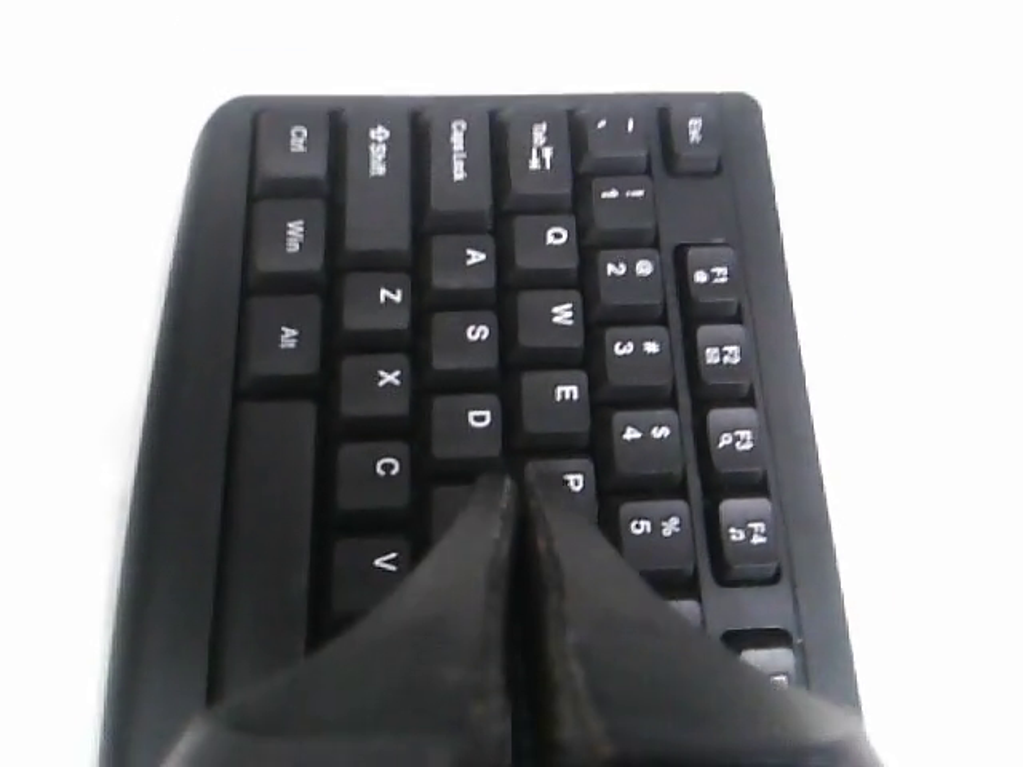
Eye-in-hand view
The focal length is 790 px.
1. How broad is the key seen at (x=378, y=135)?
1.5cm
